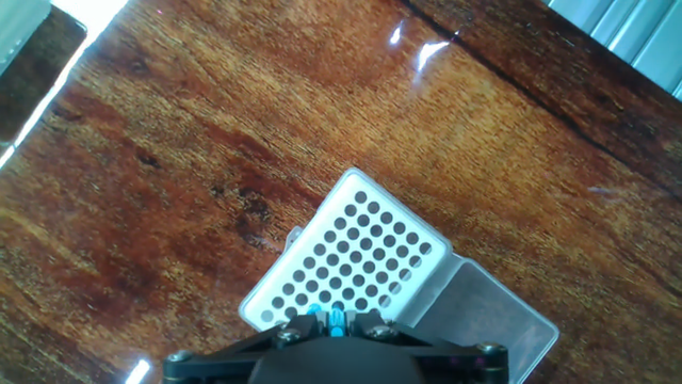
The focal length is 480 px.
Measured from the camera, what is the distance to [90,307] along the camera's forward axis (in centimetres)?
35.6

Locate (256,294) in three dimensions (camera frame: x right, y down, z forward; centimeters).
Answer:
(-5.5, 6.7, 30.3)

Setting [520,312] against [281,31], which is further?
[281,31]

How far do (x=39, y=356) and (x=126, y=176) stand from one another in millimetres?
146

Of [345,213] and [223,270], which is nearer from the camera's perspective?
[345,213]

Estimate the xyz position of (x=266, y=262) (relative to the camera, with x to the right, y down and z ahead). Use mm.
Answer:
(-58, 56, 359)

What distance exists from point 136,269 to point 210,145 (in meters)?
0.106

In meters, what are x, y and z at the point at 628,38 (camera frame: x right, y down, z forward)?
(0.217, -0.114, 0.369)

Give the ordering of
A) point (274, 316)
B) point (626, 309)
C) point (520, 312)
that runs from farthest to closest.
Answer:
point (626, 309)
point (520, 312)
point (274, 316)

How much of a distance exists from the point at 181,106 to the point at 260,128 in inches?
2.40

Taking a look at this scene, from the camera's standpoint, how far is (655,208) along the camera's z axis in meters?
0.365

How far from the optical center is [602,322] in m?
0.361

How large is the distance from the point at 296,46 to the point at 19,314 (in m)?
0.285

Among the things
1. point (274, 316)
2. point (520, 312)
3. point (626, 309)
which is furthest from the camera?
point (626, 309)

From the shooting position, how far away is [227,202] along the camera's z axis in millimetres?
360

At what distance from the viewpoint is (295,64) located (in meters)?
0.364

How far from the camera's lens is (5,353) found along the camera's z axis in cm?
35.4

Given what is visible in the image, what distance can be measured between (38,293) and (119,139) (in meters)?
0.128

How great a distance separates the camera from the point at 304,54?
14.33 inches

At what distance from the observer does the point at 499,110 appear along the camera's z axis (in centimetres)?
36.5

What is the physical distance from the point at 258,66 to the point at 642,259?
1.059 feet

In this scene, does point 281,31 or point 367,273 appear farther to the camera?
point 281,31

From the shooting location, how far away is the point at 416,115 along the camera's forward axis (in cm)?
36.4
